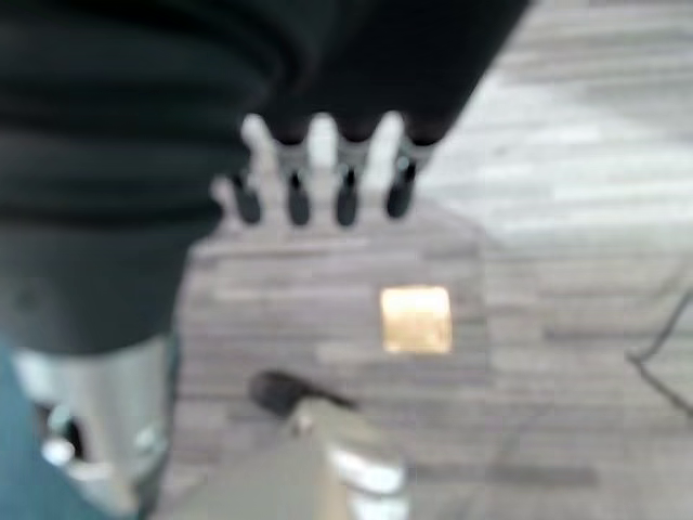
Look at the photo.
How far back from the lens is the surface at <487, 153>? I need it in inches. No need to be exact. Format: JSON

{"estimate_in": 25}

How far back from the lens is the surface at <353, 231>? I need it in inches. No need to be exact. Format: JSON

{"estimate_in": 25}

How far back from the lens is the surface at <547, 94>? I need it in inches. No need to be exact. Format: JSON

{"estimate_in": 25}

How far back from the lens is the surface at <226, 265>? I need it in inches. No need to be exact. Format: JSON

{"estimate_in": 26}

